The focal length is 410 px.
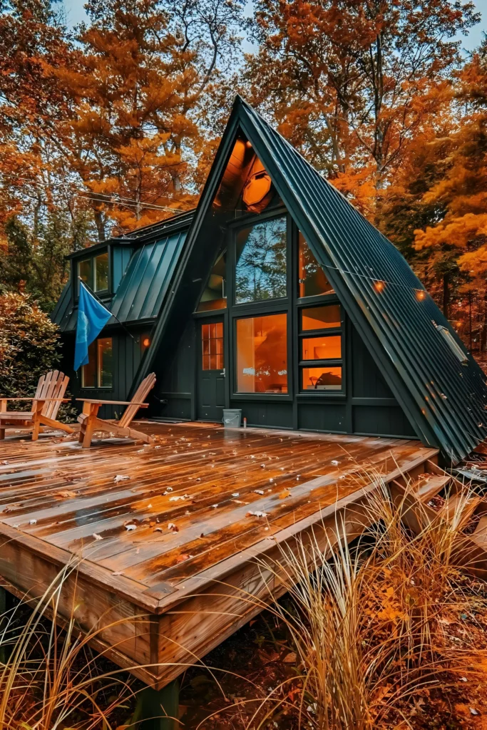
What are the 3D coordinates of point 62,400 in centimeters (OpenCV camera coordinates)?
(-238, 46, 543)

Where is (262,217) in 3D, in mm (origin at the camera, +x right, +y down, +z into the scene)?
(313, -2488, 6992)

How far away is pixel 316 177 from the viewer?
7.35 meters

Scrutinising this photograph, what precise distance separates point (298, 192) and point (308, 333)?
6.59 ft

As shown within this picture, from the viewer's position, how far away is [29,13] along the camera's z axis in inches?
593

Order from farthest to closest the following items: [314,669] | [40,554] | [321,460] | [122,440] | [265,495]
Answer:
[122,440]
[321,460]
[265,495]
[40,554]
[314,669]

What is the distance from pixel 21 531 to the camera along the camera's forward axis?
6.89 ft

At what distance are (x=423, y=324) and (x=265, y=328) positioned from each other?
253 cm

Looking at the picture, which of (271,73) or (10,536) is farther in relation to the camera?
(271,73)

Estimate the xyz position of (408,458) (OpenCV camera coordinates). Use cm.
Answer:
(161, 91, 404)

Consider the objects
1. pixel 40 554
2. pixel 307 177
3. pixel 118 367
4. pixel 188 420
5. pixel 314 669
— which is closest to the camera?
pixel 314 669

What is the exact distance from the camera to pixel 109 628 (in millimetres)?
1546

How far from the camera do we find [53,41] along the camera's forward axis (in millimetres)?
15289

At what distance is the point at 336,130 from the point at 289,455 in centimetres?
1518

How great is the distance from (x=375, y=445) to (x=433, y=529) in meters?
2.64

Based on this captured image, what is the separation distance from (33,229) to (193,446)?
15844 millimetres

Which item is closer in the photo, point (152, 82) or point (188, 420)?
point (188, 420)

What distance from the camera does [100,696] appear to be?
78.3 inches

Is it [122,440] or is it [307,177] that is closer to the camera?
[122,440]

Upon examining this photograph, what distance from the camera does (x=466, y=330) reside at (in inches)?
586

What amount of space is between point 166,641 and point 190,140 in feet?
57.4

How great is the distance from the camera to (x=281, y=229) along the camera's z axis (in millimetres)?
6828

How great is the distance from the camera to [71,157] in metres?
16.4
